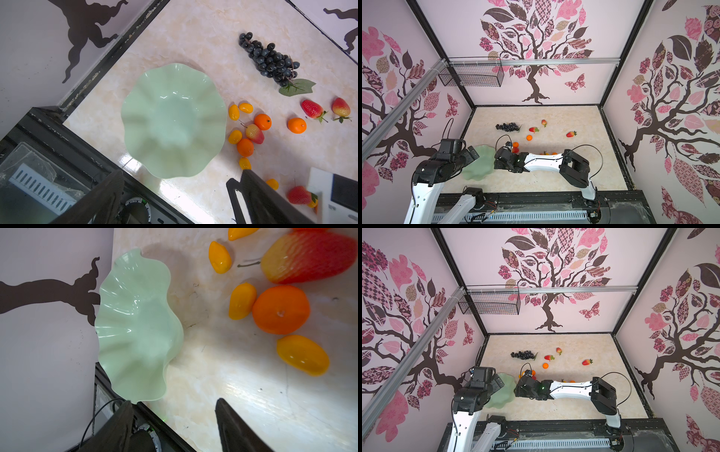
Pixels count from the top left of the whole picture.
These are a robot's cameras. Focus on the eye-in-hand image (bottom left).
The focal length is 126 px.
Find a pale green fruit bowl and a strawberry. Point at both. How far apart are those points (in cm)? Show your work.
Pale green fruit bowl: pixel (135, 309), depth ≈ 28.7 cm
Strawberry: pixel (305, 257), depth ≈ 10.0 cm
Gap across the image ≈ 19.3 cm
Depth gap = 28.7 - 10.0 = 18.7 cm
Straight-line distance = sqrt(gap across the image^2 + depth gap^2) = sqrt(19.3^2 + 18.7^2) = 26.9 cm
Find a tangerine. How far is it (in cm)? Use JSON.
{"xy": [280, 309], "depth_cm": 10.9}
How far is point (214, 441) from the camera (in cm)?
18.2
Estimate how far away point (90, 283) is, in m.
0.40
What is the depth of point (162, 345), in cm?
24.4
